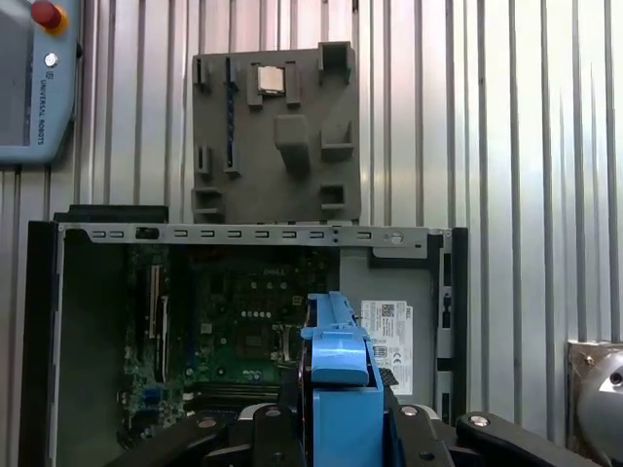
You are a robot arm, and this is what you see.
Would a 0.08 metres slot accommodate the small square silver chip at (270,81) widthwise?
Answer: yep
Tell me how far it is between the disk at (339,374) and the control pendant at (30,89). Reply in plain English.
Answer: Approximately 0.544 metres.
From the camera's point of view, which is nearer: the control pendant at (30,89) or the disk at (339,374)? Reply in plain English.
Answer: The disk is closer.
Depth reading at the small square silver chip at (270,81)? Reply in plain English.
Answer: 0.476 metres, roughly.
